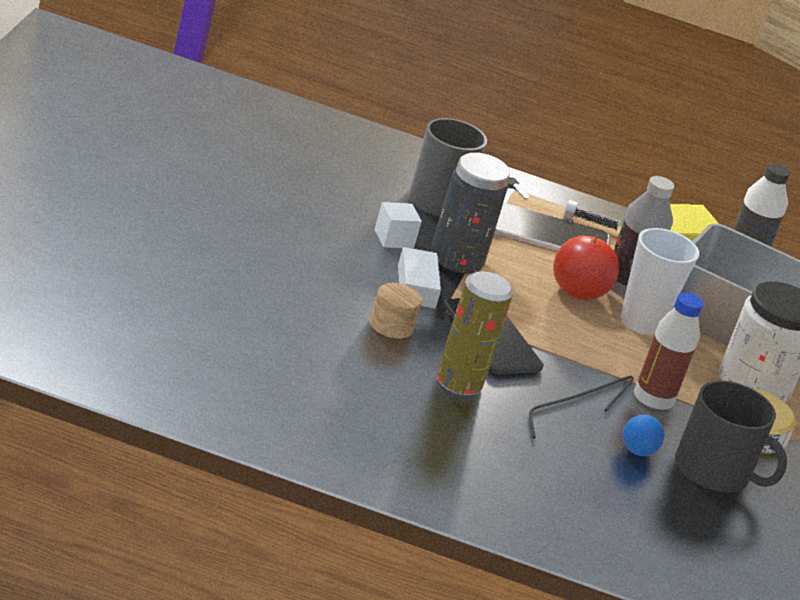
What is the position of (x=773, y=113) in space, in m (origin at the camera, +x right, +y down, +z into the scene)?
(0.896, -0.447, 5.128)

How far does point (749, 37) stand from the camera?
543.7 centimetres

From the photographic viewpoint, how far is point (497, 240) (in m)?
2.645

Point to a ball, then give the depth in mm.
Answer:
[643, 435], 2301 mm

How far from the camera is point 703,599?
2143mm

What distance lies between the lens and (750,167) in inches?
190.97

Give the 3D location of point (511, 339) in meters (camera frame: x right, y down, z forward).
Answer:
(0.127, 0.045, 2.445)

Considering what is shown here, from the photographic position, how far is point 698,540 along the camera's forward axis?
87.58 inches

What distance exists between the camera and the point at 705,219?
2742 millimetres

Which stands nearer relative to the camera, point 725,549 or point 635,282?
point 725,549

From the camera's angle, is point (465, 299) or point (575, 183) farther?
point (575, 183)

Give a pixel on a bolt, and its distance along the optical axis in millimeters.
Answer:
(588,216), 2724 millimeters

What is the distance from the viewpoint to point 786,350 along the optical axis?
2.426 metres

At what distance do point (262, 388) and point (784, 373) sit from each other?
0.613 meters

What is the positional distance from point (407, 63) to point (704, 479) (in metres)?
2.688

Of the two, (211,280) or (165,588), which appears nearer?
(211,280)

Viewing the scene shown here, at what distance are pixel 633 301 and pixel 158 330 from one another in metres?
0.580

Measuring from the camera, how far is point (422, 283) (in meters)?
2.467

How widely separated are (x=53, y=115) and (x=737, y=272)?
34.27 inches
